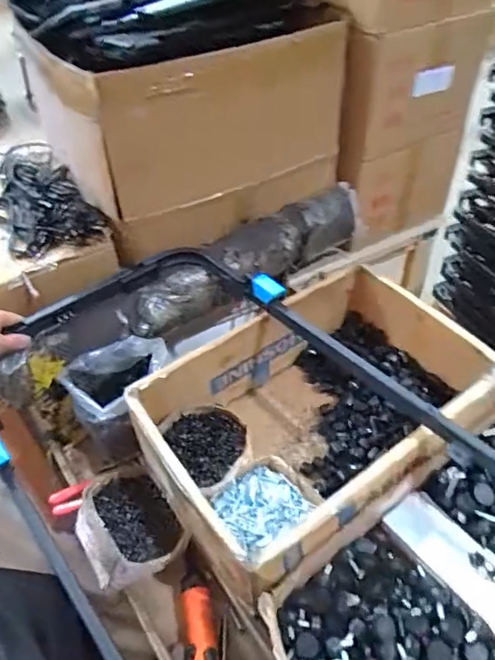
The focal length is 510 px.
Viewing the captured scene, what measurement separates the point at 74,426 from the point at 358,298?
24.12 inches

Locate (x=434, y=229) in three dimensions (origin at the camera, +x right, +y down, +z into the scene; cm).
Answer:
(51.5, -27.7, 140.6)

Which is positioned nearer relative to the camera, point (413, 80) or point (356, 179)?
point (413, 80)

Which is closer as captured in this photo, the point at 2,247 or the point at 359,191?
the point at 2,247

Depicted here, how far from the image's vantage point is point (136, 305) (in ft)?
3.103

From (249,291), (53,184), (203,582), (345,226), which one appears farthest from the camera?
(345,226)

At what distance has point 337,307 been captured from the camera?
104.2cm

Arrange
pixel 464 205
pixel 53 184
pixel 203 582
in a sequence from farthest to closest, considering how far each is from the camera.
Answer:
pixel 464 205 → pixel 53 184 → pixel 203 582

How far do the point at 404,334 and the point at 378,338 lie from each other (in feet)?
0.180

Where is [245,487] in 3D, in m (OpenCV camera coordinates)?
(-0.004, 0.243, 0.794)

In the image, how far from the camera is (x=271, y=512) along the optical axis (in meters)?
0.776

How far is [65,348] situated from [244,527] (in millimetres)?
433

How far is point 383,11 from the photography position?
104.2 centimetres

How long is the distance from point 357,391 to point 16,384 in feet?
1.976

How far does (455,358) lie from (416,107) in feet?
2.052

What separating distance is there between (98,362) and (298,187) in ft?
1.865

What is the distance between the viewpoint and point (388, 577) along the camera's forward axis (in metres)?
0.686

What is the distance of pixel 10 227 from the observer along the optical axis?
1.009 metres

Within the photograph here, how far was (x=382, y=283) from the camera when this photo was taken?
0.960 m

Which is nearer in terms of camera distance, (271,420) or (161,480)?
(161,480)

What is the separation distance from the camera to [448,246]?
1.776 m

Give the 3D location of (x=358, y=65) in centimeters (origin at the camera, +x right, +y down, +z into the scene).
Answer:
(22.9, -54.5, 105.4)

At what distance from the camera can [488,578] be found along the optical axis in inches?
26.60
